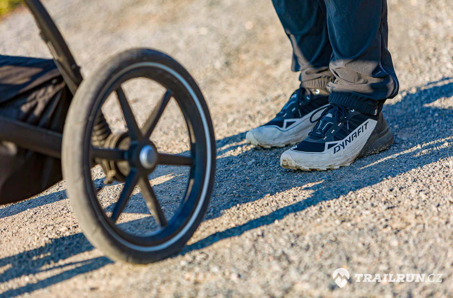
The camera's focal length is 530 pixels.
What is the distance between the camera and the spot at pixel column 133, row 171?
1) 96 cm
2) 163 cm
1
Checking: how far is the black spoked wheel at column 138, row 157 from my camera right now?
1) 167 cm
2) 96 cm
2
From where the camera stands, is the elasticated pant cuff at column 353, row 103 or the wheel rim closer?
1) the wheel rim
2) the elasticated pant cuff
1
